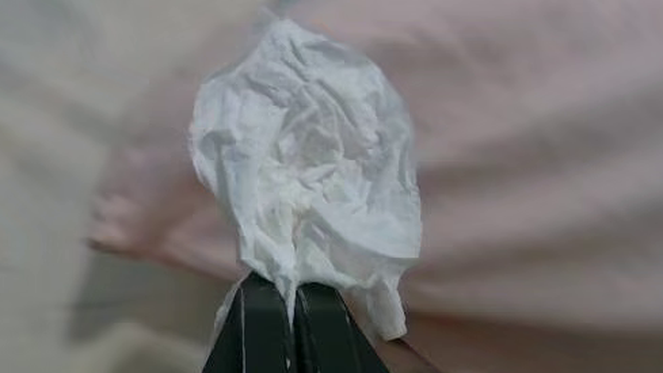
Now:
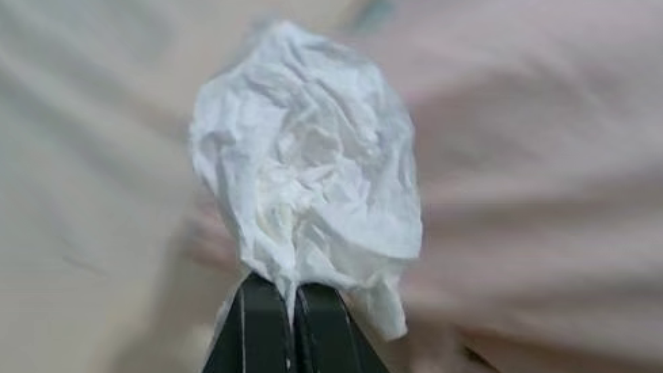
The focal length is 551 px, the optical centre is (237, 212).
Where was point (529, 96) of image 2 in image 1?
[420, 68]
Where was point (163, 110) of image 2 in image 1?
[90, 115]
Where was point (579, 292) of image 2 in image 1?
[479, 260]
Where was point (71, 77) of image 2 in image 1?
out of view
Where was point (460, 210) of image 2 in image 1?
hidden
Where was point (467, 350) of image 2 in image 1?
hidden
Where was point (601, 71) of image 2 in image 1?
[485, 41]
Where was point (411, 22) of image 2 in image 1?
[310, 3]
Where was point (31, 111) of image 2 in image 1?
out of view
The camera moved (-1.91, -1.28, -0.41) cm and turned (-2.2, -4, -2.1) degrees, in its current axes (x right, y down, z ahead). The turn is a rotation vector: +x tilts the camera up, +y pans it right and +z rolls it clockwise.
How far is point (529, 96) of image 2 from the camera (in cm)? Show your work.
Match in image 1: (420, 68)
Lens distortion: small
Corrected for the turn = (420, 68) rotated by (2.2, 4, 2.1) degrees = (472, 49)
Shift in x = 472 − 529 = -57 px
Pixels from centre = 472 − 237 = 235 px
Depth = (focal length × move right − pixels from centre × move ahead) ÷ shift = (551 × (-1.91) − 235 × (-0.41)) ÷ (-57) = (-1052.41 − (-96.35)) ÷ (-57) = -956.06 ÷ (-57) = 16.8 cm
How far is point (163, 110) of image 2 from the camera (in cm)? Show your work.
Match in image 1: (90, 115)
Lens distortion: small
Corrected for the turn = (90, 115) rotated by (2.2, 4, 2.1) degrees = (134, 90)
Shift in x = 134 − 163 = -29 px
Pixels from centre = 134 − 237 = -103 px
Depth = (focal length × move right − pixels from centre × move ahead) ÷ shift = (551 × (-1.91) − (-103) × (-0.41)) ÷ (-29) = (-1052.41 − 42.23) ÷ (-29) = -1094.64 ÷ (-29) = 37.7 cm
